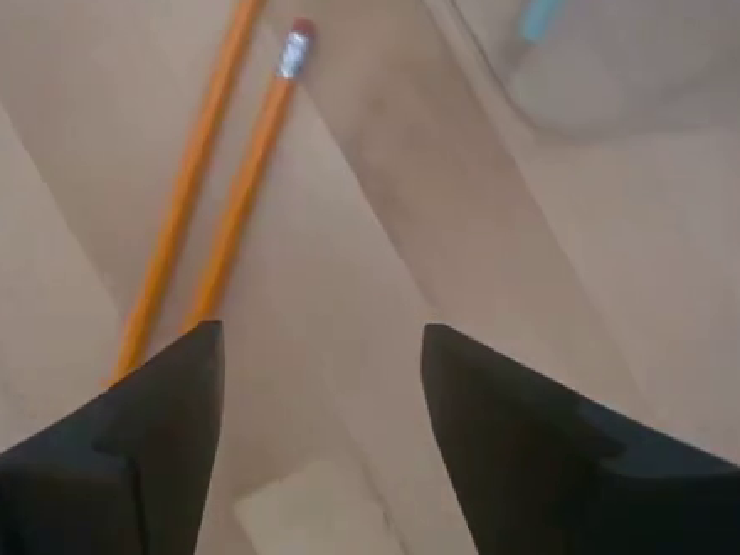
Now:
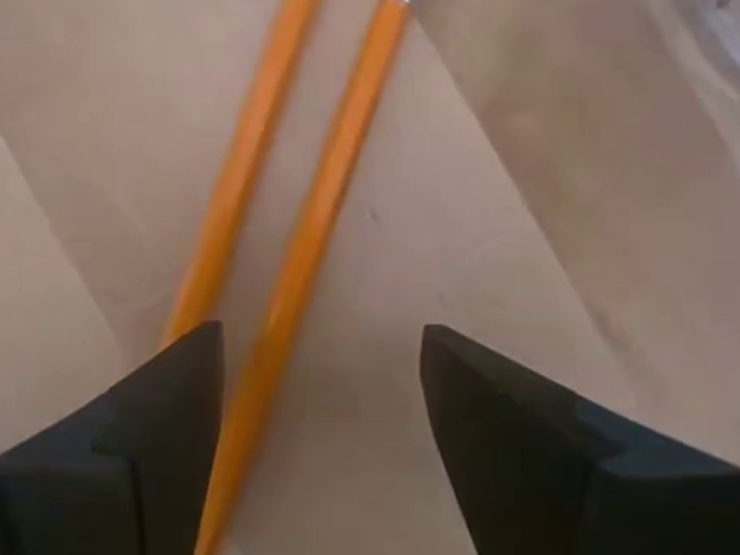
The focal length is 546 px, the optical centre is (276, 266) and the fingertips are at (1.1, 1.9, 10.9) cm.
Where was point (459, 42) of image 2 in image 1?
[331, 96]
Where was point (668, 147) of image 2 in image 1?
[474, 169]
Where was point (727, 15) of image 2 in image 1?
[517, 77]
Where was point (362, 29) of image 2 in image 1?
[261, 100]
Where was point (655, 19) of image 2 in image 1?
[466, 75]
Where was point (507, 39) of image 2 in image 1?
[364, 97]
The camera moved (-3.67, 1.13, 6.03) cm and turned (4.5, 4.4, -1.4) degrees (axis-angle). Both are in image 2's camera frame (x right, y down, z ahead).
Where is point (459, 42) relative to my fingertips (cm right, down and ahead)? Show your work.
Match in image 1: (331, 96)
Lens distortion: small
Without the rotation = (331, 96) rotated by (-4.5, -4.4, 1.4) degrees = (292, 144)
Disparity in x = 292 - 459 = -167 px
Pixels from centre = 292 - 276 = 16 px
Depth = (focal length * move right - pixels from centre * move ahead) / disparity = (546 * (-3.67) - 16 * 6.03) / (-167) = (-2003.82 - 96.48) / (-167) = -2100.3 / (-167) = 12.6 cm
Right of the camera = (x - centre x) * depth / focal length = (459 - 276) * 12.6 / 546 = 4.2 cm
Down from the camera = (y - centre y) * depth / focal length = (42 - 266) * 12.6 / 546 = -5.2 cm
Offset = (right, down, depth) - fingertips = (4.2, -5.2, 12.6) - (1.1, 1.9, 10.9) = (3.1, -7.1, 1.7) cm
Would the fingertips close on that exact spot? no
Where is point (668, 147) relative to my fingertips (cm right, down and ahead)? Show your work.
Match in image 1: (474, 169)
Lens distortion: small
Without the rotation = (474, 169) rotated by (-4.5, -4.4, 1.4) degrees = (428, 219)
Disparity in x = 428 - 668 = -240 px
Pixels from centre = 428 - 276 = 152 px
Depth = (focal length * move right - pixels from centre * move ahead) / disparity = (546 * (-3.67) - 152 * 6.03) / (-240) = (-2003.82 - 916.56) / (-240) = -2920.38 / (-240) = 12.2 cm
Right of the camera = (x - centre x) * depth / focal length = (668 - 276) * 12.2 / 546 = 8.8 cm
Down from the camera = (y - centre y) * depth / focal length = (147 - 266) * 12.2 / 546 = -2.7 cm
Offset = (right, down, depth) - fingertips = (8.8, -2.7, 12.2) - (1.1, 1.9, 10.9) = (7.7, -4.6, 1.3) cm
Would the fingertips close on that exact spot? no
